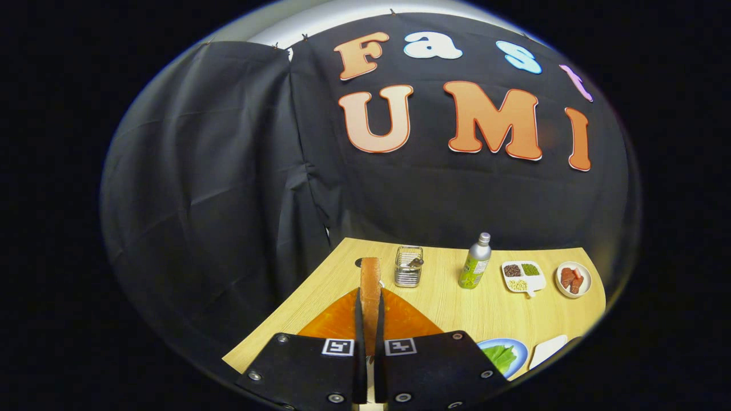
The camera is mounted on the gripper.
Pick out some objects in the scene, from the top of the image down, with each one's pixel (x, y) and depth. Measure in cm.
- orange letter cutout: [354, 105], 69.5 cm
- metal wire basket: [409, 259], 52.1 cm
- green silver bottle: [477, 261], 40.8 cm

